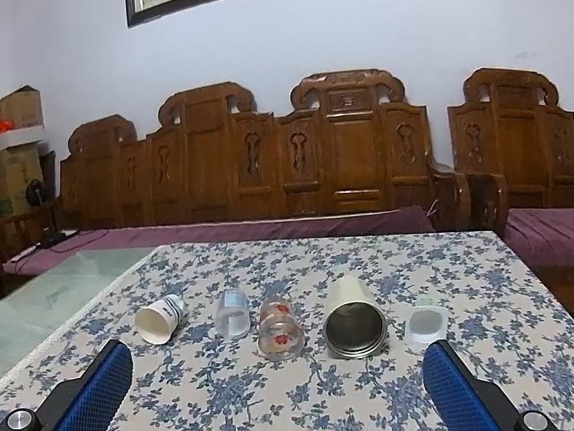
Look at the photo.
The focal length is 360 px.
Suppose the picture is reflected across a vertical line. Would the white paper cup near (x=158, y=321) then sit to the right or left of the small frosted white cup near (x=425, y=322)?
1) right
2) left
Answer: 1
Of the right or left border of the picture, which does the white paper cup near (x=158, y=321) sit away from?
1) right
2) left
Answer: 1
